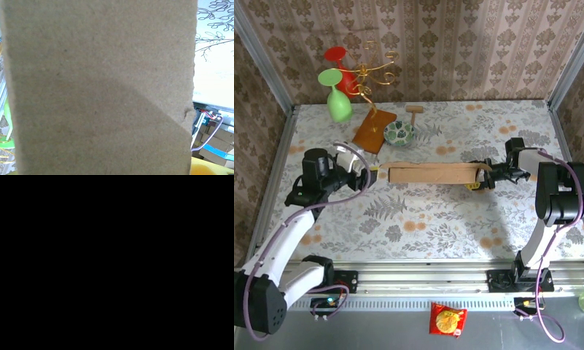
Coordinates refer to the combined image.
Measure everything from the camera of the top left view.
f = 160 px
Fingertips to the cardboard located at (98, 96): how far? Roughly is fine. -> approx. 6 cm
